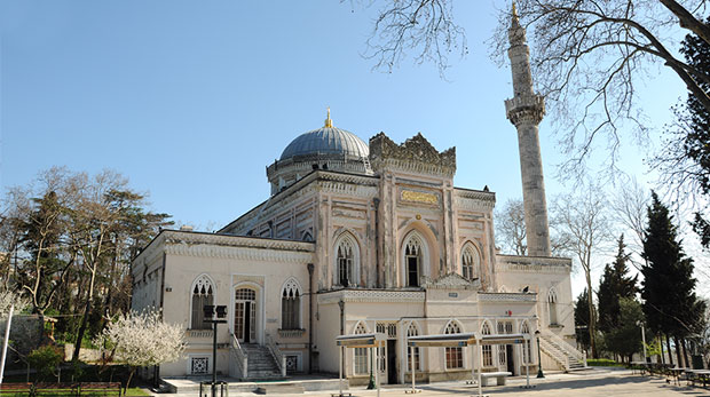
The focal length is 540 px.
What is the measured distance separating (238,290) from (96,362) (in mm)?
7810

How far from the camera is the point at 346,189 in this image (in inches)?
1099

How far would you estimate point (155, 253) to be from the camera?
2634 centimetres

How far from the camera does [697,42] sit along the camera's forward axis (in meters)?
18.3

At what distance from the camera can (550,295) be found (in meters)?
34.7

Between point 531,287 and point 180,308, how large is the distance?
2157 cm

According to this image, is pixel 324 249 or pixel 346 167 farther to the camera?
pixel 346 167

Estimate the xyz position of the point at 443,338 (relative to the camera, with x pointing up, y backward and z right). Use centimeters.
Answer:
(-525, -2038, 334)

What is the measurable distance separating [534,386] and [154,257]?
18.5 meters

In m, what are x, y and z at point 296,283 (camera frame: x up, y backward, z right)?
(-4.15, -26.58, -2.89)

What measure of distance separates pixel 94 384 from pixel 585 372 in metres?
23.7

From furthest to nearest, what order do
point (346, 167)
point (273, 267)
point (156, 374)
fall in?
point (346, 167) > point (273, 267) > point (156, 374)

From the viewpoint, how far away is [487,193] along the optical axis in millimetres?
32469

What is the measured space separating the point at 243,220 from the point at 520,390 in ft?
74.4

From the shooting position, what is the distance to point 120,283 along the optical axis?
44.2 m

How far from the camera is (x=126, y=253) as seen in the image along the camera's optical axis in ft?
156

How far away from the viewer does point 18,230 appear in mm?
33344

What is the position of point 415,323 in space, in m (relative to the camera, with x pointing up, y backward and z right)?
(-5.83, -25.33, 2.81)

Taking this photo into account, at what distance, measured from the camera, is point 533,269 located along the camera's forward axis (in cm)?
3434

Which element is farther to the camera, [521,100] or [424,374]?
[521,100]

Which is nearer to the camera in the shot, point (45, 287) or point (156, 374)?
point (156, 374)

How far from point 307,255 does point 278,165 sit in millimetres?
14558

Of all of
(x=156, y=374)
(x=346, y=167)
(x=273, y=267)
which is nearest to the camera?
(x=156, y=374)
